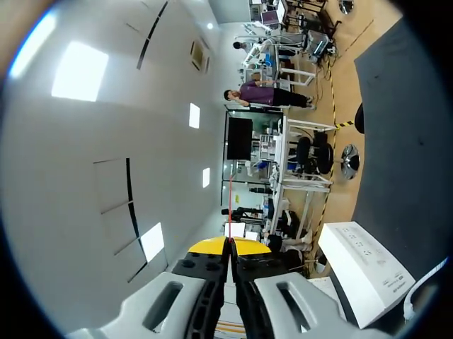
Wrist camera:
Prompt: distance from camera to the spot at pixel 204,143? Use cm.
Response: 433.7 cm or so.

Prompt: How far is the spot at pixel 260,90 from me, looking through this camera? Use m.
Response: 2.287 m.

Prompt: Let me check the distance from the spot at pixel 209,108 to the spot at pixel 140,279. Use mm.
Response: It's about 4765 mm.

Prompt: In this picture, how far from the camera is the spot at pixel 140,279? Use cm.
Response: Close to 171.3 cm.

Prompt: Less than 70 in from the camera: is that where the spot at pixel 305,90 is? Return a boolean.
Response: False

